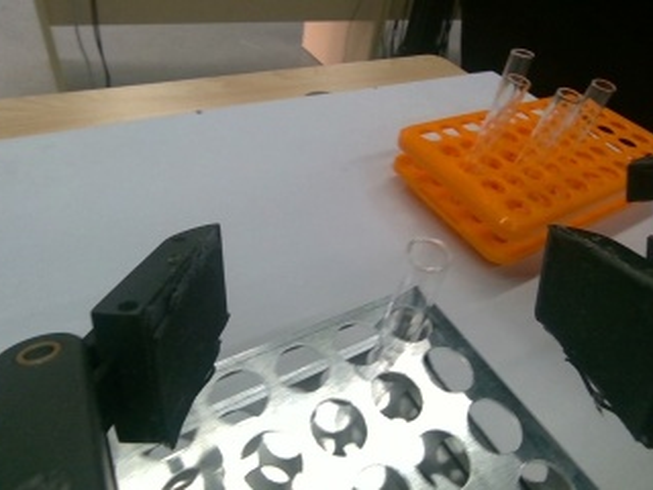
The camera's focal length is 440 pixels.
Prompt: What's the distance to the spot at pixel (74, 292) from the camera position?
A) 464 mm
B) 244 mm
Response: B)

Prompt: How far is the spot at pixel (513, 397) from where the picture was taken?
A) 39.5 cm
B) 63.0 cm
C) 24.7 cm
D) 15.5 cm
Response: D)

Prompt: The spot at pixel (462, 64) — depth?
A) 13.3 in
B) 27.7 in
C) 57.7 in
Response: C)

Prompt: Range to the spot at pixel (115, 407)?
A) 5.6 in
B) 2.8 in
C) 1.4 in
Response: B)

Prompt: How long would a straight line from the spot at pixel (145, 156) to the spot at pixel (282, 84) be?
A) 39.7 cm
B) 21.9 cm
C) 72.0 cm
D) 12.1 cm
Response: B)

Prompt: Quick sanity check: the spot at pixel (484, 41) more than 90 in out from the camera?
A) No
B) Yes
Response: A)

